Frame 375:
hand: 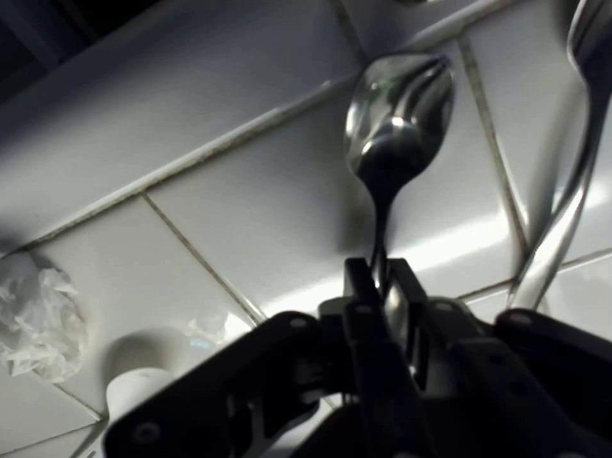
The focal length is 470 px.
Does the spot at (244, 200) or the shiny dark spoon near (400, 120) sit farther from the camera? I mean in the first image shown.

Probably the spot at (244, 200).

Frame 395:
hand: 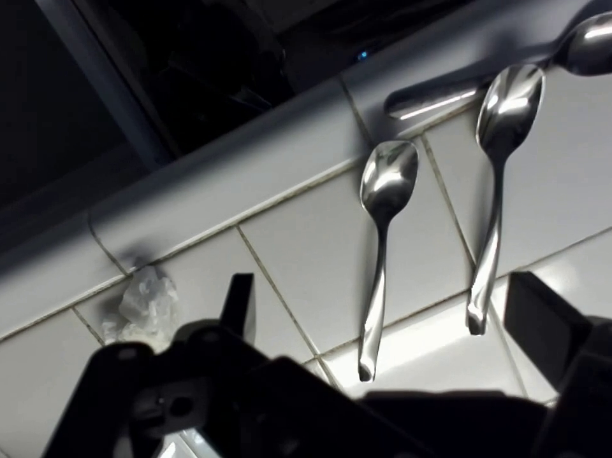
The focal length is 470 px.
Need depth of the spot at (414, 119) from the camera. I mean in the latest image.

Maybe 0.242 meters.

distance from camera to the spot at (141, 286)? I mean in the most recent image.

Approximately 0.249 meters.

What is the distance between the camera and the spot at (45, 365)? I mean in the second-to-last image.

Looks like 0.193 meters.

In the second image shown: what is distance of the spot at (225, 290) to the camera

0.276 meters, roughly.

